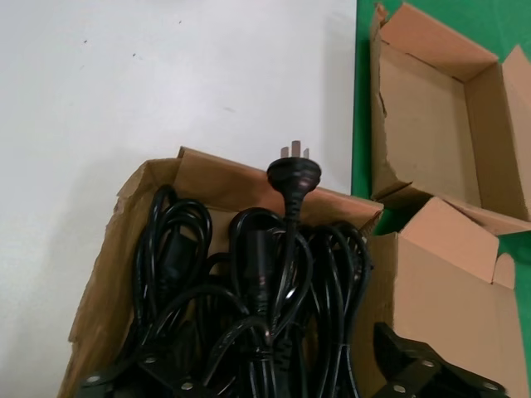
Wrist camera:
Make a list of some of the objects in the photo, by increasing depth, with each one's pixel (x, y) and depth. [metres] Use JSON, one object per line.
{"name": "brown cardboard box", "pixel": [99, 330], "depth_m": 0.193}
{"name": "brown cardboard box", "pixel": [440, 281], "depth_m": 0.302}
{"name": "brown cardboard box", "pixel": [451, 120], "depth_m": 0.439}

